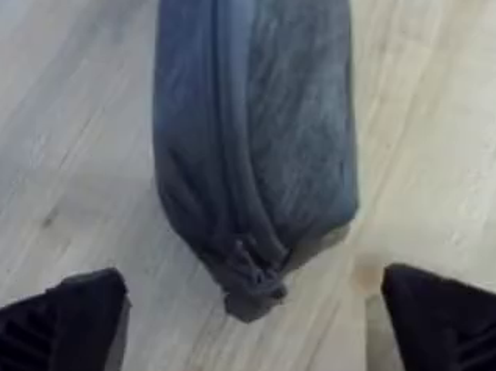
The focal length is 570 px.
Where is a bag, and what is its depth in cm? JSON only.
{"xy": [251, 118], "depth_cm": 16.3}
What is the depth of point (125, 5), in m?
0.272
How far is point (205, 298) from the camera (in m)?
0.223
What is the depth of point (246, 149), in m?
0.167
